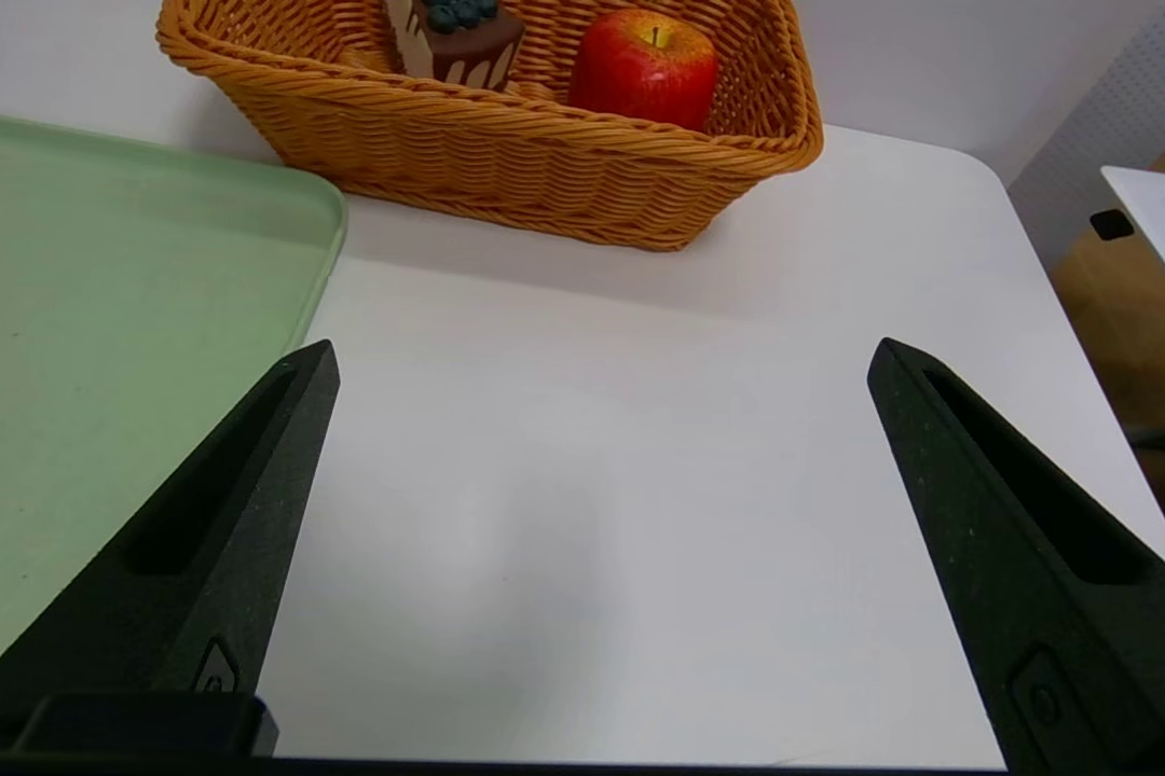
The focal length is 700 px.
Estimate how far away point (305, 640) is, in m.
0.234
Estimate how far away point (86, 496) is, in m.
0.251
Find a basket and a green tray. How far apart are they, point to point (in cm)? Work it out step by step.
Basket: pixel (514, 160), depth ≈ 32.3 cm
Green tray: pixel (91, 292), depth ≈ 30.7 cm
Gap in the image plane ≈ 19.6 cm
Depth gap = 32.3 - 30.7 = 1.6 cm
Total distance = √(gap in the image plane² + depth gap²) = √(19.6² + 1.6²) = 19.7 cm
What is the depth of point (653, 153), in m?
0.298
